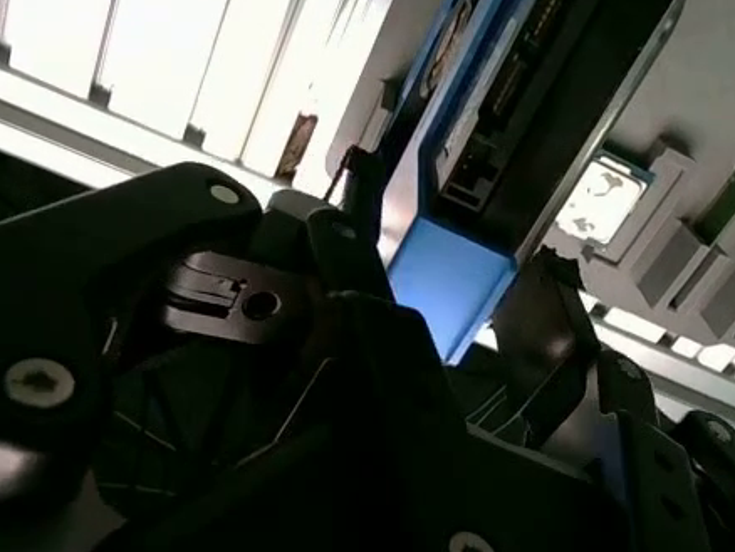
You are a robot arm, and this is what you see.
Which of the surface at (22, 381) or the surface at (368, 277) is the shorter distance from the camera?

the surface at (22, 381)

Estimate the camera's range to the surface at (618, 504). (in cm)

around 8.2 cm

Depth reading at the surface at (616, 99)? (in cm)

around 11.5 cm

